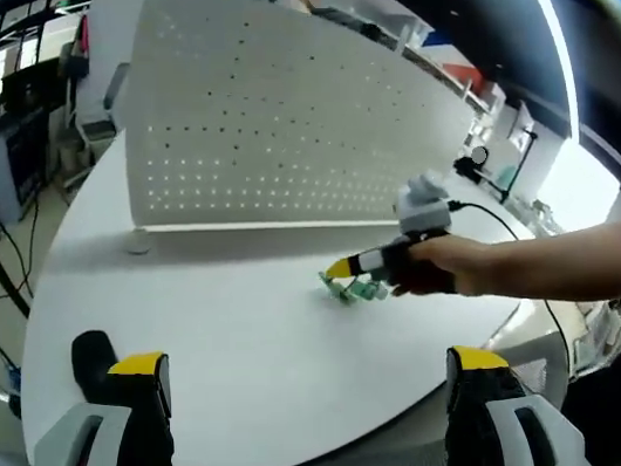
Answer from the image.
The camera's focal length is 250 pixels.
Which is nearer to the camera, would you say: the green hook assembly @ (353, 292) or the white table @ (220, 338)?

The white table

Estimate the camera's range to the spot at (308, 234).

~48.6 cm

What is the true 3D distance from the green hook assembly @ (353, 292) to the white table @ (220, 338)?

~22.0 cm

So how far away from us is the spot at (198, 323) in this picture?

~27.3 cm

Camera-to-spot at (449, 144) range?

~52.1 cm

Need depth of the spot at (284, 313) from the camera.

~32.9 cm

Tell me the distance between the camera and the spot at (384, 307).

~38.9 cm

